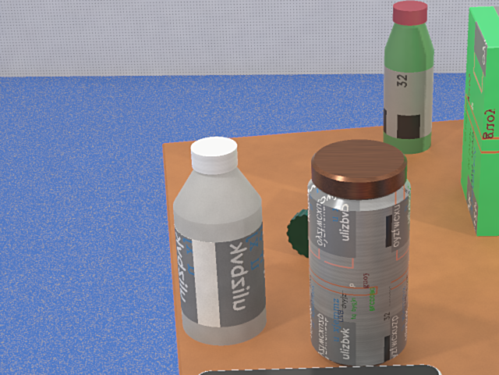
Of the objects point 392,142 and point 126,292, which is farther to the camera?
point 126,292

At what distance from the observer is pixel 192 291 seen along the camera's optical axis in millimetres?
757

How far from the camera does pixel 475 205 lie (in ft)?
2.904

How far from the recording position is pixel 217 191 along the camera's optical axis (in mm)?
728

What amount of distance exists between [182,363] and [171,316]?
153.9cm

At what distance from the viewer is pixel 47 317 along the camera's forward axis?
2.295 metres

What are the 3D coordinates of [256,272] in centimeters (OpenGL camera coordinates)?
(0.5, -5.7, -75.8)

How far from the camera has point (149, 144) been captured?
3.025 m

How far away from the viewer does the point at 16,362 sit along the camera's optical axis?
2.158 m

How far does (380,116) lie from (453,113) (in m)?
0.200

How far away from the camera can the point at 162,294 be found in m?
2.356

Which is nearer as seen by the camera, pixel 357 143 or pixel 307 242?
pixel 357 143

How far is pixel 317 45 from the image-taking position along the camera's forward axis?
3393mm

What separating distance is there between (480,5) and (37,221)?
1.466 meters

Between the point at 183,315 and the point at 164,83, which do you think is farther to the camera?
the point at 164,83

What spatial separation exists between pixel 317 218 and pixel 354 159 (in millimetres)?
43

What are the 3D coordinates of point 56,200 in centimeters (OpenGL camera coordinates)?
(-47.1, -3.1, -275.8)

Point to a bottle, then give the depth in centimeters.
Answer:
(408, 80), 99.2 centimeters
